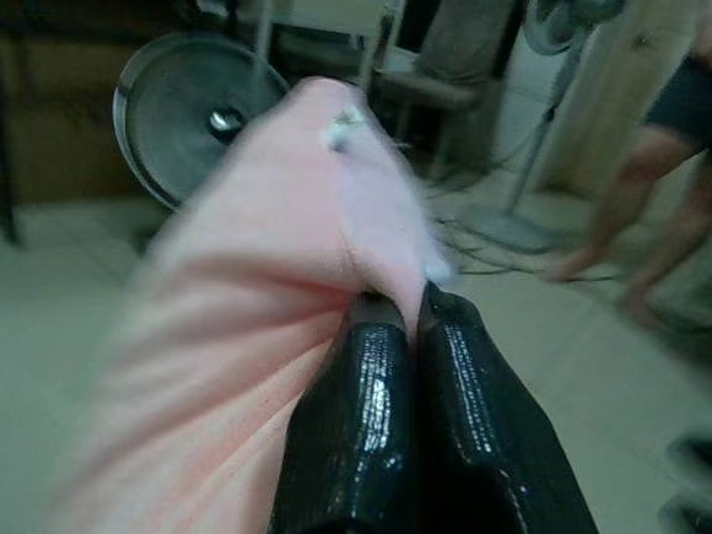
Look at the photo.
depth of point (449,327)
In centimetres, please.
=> 7.3 cm
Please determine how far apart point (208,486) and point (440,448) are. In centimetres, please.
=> 5.0 cm
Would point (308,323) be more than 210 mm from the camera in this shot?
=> No
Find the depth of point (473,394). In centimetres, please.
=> 6.3 cm
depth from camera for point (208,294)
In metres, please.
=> 0.120 m
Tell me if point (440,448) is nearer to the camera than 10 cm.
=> Yes
